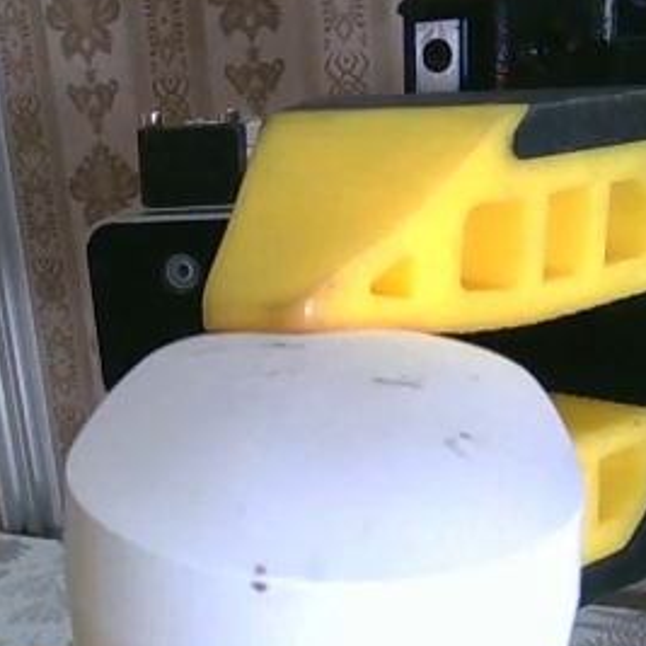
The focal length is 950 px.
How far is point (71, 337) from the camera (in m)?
0.82
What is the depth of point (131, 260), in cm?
19.5
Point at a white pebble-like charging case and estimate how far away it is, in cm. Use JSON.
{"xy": [327, 523], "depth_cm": 6.6}
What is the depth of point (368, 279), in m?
0.10
